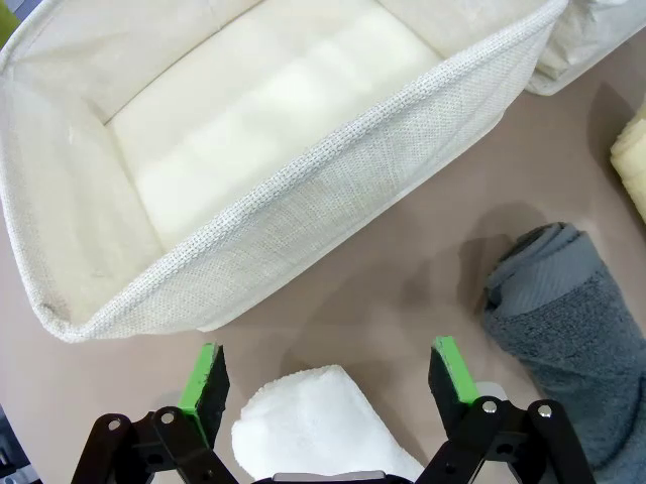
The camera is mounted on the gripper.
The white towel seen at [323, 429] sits 16.9 cm from the camera.
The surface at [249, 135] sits 25.7 cm from the camera.
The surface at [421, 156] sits 17.0 cm from the camera.
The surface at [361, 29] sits 25.5 cm from the camera.
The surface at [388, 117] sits 11.0 cm from the camera.
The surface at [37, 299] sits 11.9 cm from the camera.
